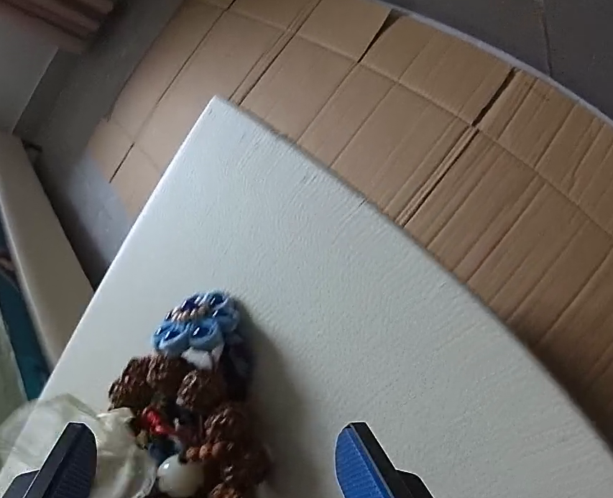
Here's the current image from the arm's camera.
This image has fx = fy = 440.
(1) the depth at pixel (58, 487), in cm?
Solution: 7.2 cm
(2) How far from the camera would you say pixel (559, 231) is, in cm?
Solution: 51.6 cm
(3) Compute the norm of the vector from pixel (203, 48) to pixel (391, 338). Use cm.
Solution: 102.0 cm
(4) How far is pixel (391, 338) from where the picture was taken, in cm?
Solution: 15.2 cm
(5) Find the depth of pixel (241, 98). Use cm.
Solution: 87.5 cm
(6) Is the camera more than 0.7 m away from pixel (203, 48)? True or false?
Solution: true
